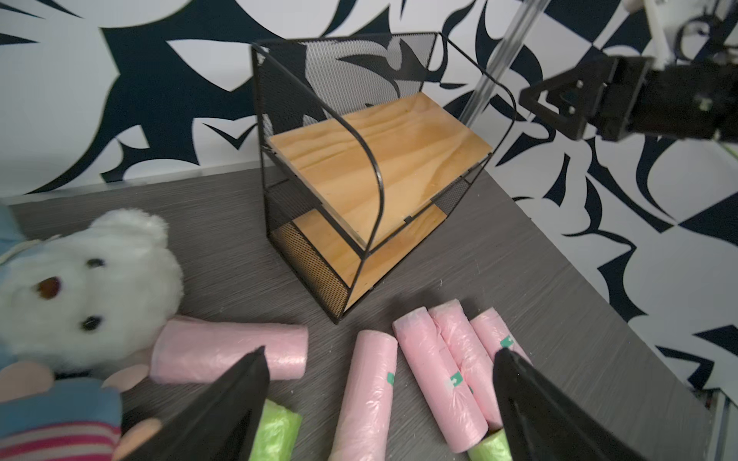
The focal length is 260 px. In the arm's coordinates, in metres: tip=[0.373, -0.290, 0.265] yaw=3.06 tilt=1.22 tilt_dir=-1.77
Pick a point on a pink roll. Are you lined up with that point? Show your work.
Pink roll: at (457, 413)
Spot straight below the gripper: (306, 433)
Offset right in the picture ≈ 0.159 m
Offset up in the picture ≈ 0.017 m
Picture right, in the arm's axes = (cos(yaw), sin(yaw)) = (cos(3.06), sin(3.06)) = (-0.997, 0.082)
Picture up, in the arm's axes = (-sin(yaw), cos(yaw)) = (-0.082, -0.997)
Move = offset right * picture right + offset up * picture up = 0.159 * (-0.997, 0.082) + 0.017 * (-0.082, -0.997) = (-0.160, -0.004) m
Goal = tip + move = (0.373, -0.290) + (-0.160, -0.004) = (0.213, -0.294) m
Distance to move = sqrt((-0.160)^2 + (-0.004)^2) = 0.160 m
Lined up (within 0.02 m)? 0.160 >= 0.02, so no
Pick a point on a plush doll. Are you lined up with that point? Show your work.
Plush doll: at (90, 287)
Spot straight below the gripper: (306, 433)
Offset right in the picture ≈ -0.195 m
Offset up in the picture ≈ 0.075 m
Picture right, in the arm's axes = (cos(yaw), sin(yaw)) = (cos(3.06), sin(3.06)) = (-0.997, 0.082)
Picture up, in the arm's axes = (-sin(yaw), cos(yaw)) = (-0.082, -0.997)
Move = offset right * picture right + offset up * picture up = -0.195 * (-0.997, 0.082) + 0.075 * (-0.082, -0.997) = (0.188, -0.091) m
Goal = tip + move = (0.373, -0.290) + (0.188, -0.091) = (0.561, -0.381) m
Distance to move = sqrt(0.188^2 + (-0.091)^2) = 0.209 m
Lined up (within 0.02 m)? 0.209 >= 0.02, so no
